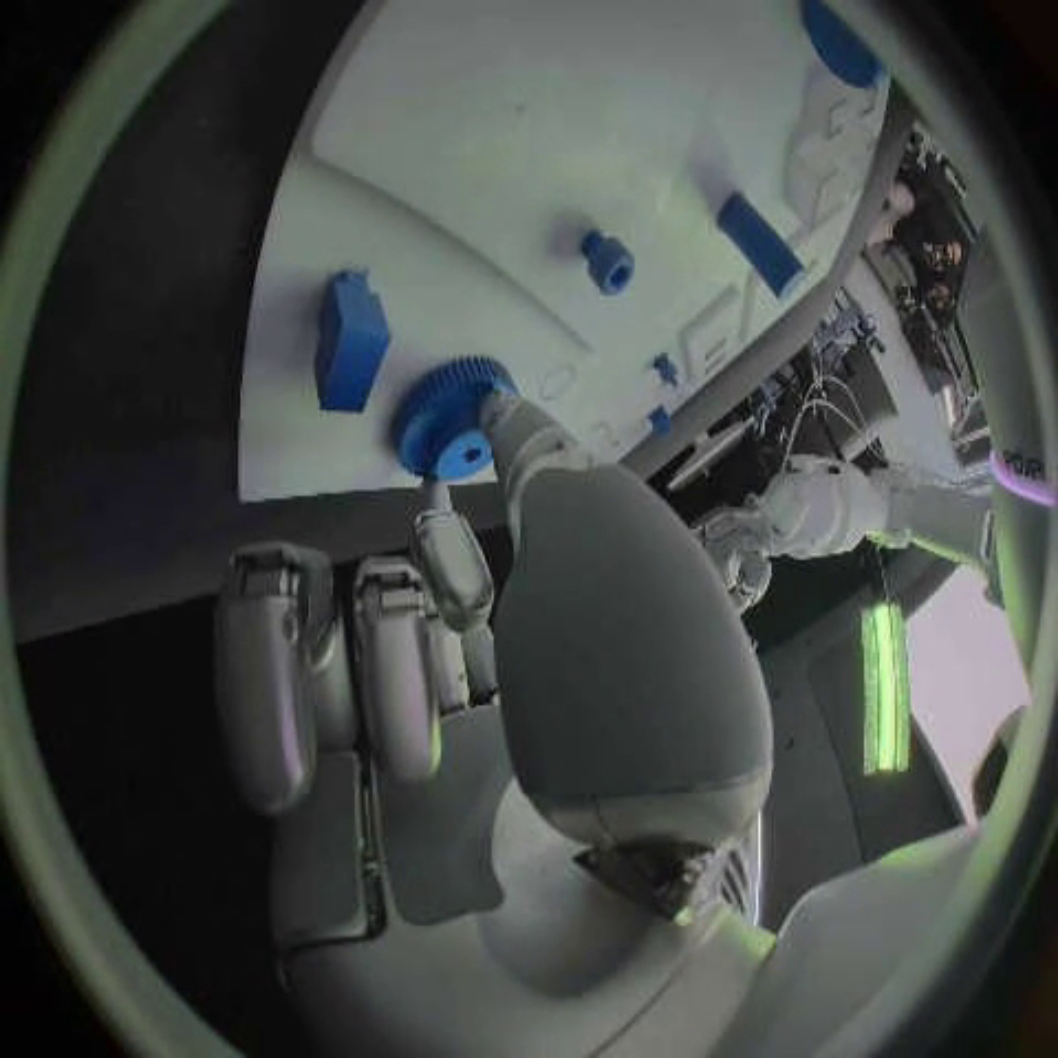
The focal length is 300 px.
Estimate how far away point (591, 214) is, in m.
0.073
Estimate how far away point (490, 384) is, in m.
0.116
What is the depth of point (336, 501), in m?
0.150
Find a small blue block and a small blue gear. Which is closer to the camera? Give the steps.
Small blue block: at (353, 331), depth ~ 5.4 cm
Small blue gear: at (439, 435), depth ~ 12.0 cm
Comparison: 5.4 < 12.0
Answer: small blue block
